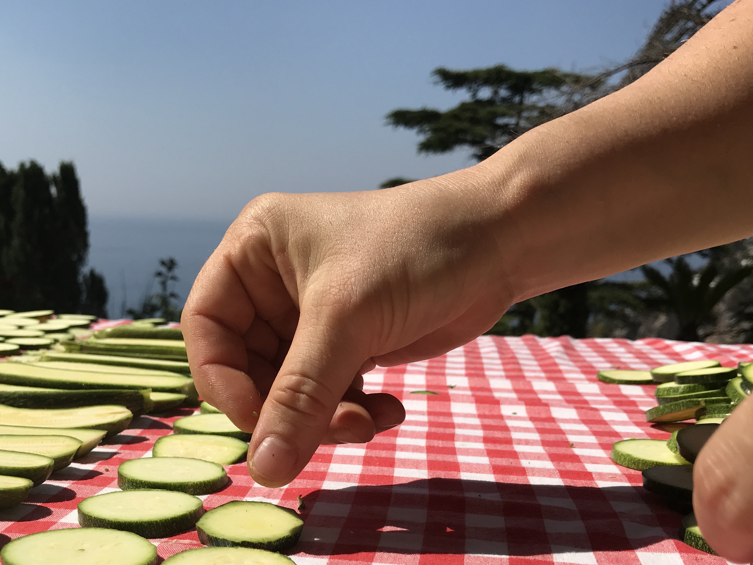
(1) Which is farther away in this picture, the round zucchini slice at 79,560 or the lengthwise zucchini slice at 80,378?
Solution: the lengthwise zucchini slice
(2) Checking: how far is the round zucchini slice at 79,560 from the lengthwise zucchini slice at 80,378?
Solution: 256 millimetres
